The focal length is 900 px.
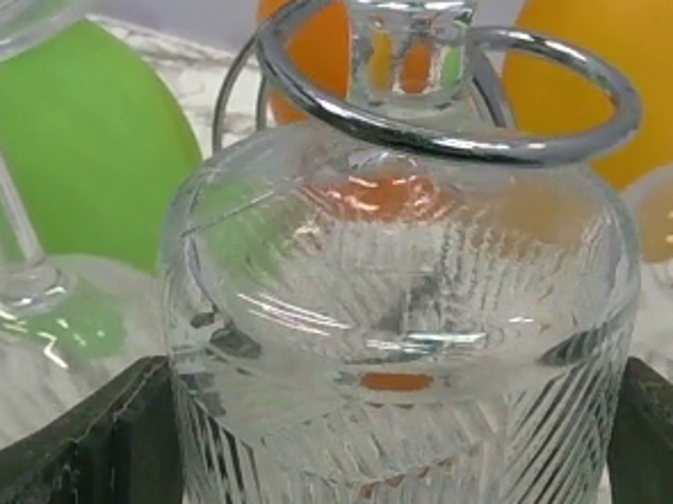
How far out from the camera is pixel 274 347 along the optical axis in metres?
0.112

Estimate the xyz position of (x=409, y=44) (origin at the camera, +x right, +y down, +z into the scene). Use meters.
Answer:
(0.009, -0.025, 0.109)

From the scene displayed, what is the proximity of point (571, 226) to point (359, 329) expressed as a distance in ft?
0.106

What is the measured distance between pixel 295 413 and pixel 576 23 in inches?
8.03

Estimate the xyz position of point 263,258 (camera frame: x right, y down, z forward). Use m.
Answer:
(-0.009, 0.001, 0.116)

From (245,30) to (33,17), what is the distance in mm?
691

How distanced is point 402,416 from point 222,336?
0.082 ft

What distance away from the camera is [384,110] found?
11.5 cm

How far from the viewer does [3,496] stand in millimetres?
91

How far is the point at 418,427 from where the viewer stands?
0.113 m

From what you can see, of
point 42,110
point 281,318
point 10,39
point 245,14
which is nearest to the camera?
point 281,318

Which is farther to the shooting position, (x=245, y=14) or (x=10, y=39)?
(x=245, y=14)

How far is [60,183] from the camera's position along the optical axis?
0.268 meters

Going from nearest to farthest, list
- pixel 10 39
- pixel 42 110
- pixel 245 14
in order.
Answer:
pixel 10 39 < pixel 42 110 < pixel 245 14

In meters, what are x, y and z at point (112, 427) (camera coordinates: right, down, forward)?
(-0.027, 0.022, 0.113)

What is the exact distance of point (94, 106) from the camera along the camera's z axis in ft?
0.883

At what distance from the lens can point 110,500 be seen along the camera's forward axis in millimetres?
107

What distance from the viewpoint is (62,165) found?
0.266 metres

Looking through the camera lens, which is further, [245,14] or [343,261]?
[245,14]

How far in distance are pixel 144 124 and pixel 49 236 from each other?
4.4 cm

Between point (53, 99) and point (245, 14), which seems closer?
point (53, 99)

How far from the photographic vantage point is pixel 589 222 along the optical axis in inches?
4.70

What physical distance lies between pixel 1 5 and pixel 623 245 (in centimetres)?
10.1
